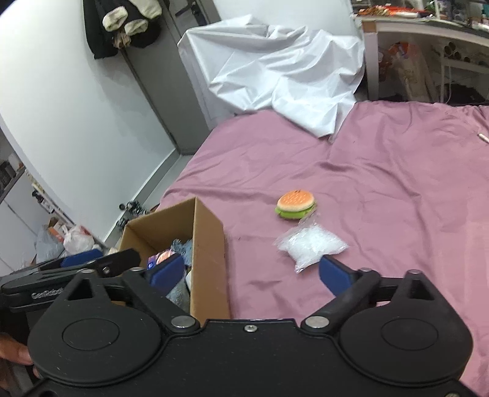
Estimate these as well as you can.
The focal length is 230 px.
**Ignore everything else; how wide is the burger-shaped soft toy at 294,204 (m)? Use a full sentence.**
The burger-shaped soft toy at 294,204 is roughly 0.059 m across.

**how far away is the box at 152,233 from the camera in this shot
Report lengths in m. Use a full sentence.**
The camera is separated from the box at 152,233 by 0.374 m.

